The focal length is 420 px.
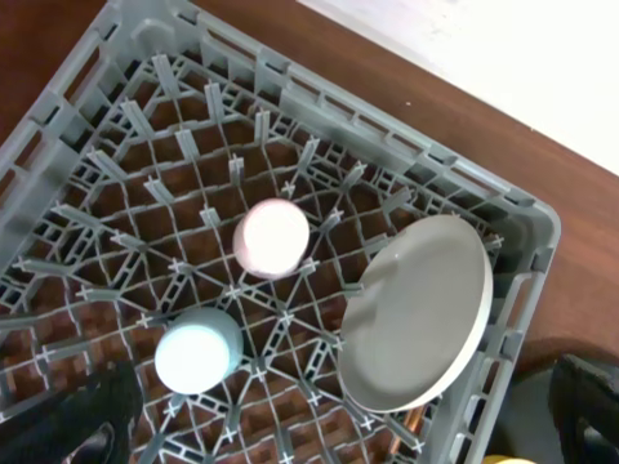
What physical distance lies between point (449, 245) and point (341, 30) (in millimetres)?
331

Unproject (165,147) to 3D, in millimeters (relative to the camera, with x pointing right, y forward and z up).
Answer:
(-153, 465, 91)

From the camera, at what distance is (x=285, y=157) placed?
47.7 centimetres

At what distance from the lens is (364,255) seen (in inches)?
18.57

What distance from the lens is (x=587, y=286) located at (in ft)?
1.713

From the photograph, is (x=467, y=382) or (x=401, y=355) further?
(x=467, y=382)

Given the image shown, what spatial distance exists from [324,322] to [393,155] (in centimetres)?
19.7

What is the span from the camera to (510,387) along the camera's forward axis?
483 mm

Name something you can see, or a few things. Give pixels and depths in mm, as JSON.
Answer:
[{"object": "rack", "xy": [88, 105], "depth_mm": 426}]

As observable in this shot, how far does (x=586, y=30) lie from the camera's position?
372 millimetres

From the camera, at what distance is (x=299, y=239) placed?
369 mm

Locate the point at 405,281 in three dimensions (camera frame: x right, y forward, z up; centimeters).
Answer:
(9.4, 40.2, -4.8)

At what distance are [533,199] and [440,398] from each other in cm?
23.9

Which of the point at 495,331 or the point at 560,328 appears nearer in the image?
the point at 495,331

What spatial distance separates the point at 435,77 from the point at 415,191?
17.1cm

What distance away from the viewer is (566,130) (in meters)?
0.513

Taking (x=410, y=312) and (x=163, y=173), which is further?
(x=163, y=173)

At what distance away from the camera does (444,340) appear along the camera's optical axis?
304 mm
